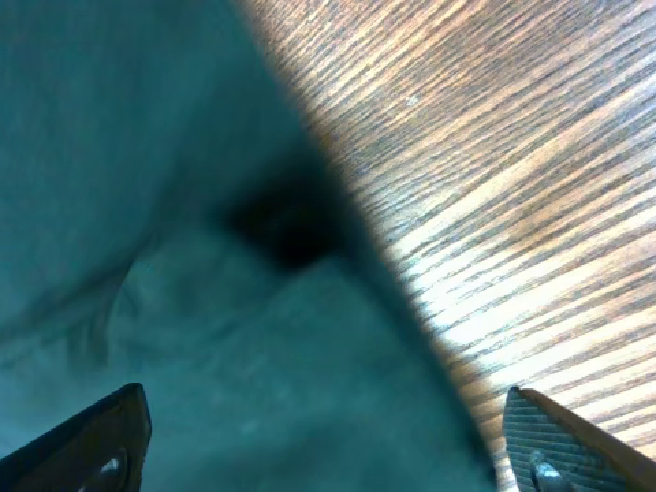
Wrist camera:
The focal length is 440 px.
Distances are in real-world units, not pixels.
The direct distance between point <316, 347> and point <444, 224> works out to 60 millimeters.
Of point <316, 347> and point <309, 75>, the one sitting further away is point <316, 347>.
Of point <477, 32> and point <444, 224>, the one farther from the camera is point <444, 224>.
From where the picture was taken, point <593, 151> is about 97 millimeters away.
